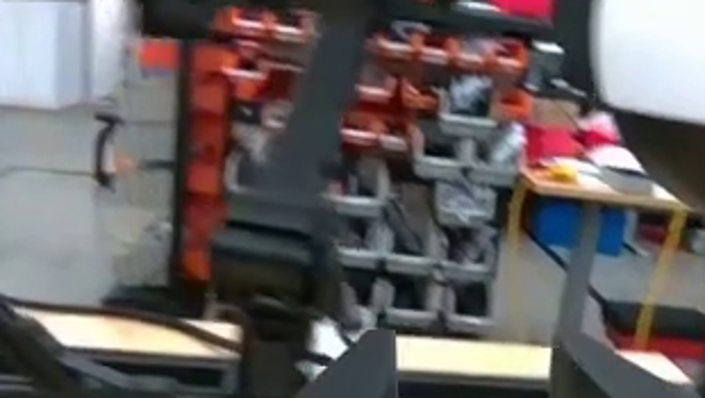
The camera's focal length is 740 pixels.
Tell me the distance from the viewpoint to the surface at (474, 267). 2.12 meters
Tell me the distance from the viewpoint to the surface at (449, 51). 2.03 meters
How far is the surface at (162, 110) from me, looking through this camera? 2.55 meters
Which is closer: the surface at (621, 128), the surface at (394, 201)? The surface at (621, 128)
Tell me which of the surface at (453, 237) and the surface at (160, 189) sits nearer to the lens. The surface at (453, 237)
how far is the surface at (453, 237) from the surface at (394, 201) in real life 0.20 meters
